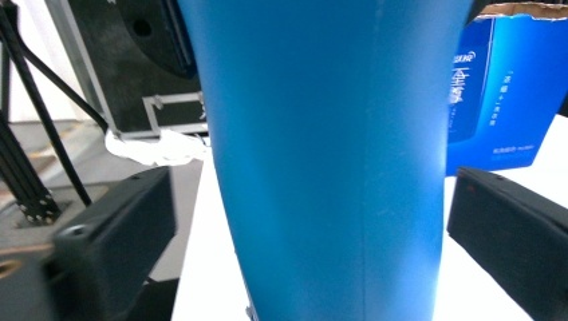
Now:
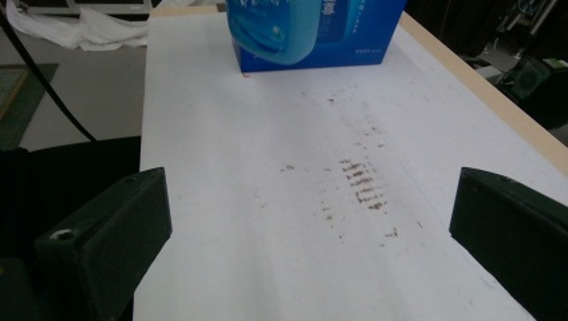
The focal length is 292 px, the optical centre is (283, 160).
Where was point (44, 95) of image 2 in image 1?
hidden
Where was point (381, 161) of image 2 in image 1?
out of view
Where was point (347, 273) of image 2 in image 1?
out of view
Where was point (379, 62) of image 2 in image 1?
[529, 163]
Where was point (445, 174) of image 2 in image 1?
out of view
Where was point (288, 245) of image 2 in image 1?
out of view
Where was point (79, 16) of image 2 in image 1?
[160, 137]
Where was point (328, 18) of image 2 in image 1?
[454, 107]
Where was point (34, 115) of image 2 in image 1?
hidden
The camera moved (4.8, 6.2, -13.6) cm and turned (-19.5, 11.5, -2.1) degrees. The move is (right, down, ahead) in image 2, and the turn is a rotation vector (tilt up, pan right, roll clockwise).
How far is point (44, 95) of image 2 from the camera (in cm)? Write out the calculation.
Match in image 1: hidden, so can't triangulate
Depth ≈ 133.7 cm
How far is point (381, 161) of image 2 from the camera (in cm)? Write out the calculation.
Match in image 1: out of view, so can't triangulate
Depth ≈ 35.5 cm
